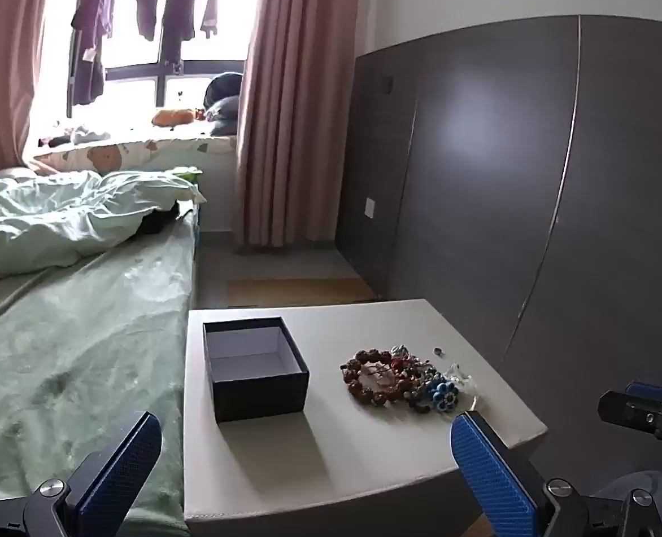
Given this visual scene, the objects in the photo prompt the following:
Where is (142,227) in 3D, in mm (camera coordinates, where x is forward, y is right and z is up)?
(814, -490, 120)

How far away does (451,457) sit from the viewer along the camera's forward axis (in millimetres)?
315

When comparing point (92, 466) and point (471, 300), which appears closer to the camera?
point (92, 466)

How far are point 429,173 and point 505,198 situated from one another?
1.279 feet

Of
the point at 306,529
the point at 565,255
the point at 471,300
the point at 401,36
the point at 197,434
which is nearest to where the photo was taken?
the point at 306,529

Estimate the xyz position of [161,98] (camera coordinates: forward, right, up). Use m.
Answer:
(2.219, -1.254, 1.356)

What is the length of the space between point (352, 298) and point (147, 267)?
3.408ft

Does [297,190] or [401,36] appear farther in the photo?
[297,190]

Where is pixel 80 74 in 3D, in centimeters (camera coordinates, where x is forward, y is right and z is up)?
(149.0, -148.8, 127.9)

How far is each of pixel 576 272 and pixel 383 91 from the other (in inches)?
47.32

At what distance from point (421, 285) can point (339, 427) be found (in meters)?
0.968

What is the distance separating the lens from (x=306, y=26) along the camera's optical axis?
1443 mm

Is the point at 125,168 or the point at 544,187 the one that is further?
the point at 125,168

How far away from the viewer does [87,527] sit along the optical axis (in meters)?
0.047

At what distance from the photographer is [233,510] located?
0.233 meters

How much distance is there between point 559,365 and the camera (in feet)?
2.187

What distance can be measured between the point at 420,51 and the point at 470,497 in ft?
4.634

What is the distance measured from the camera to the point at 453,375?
0.449m

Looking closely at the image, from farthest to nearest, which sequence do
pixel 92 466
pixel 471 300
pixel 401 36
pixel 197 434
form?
1. pixel 401 36
2. pixel 471 300
3. pixel 197 434
4. pixel 92 466

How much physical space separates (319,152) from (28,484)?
5.928ft

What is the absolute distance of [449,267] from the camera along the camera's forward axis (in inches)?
43.07

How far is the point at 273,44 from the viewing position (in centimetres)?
144.4

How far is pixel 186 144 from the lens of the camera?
1645 mm
